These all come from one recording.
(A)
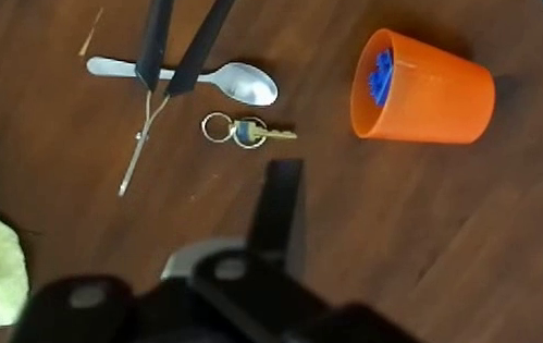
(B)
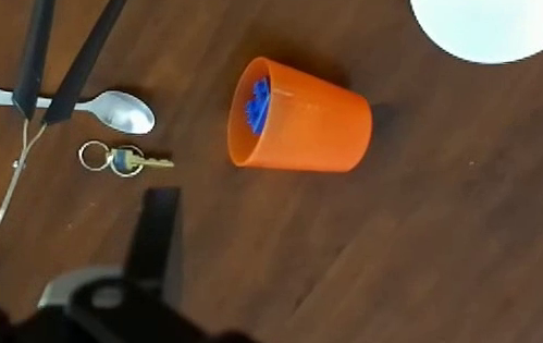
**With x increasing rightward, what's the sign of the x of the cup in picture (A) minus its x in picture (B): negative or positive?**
Positive

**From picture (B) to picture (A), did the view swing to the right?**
No

